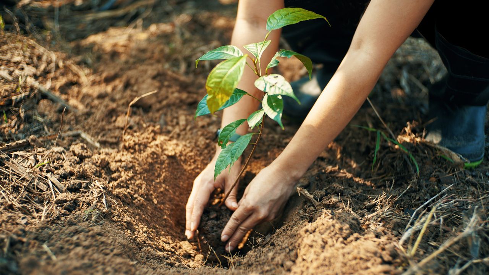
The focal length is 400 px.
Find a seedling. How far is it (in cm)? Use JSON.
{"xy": [264, 83], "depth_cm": 62.3}
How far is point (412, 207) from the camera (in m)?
0.766
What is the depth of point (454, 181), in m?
0.800
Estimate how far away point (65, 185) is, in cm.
76.8
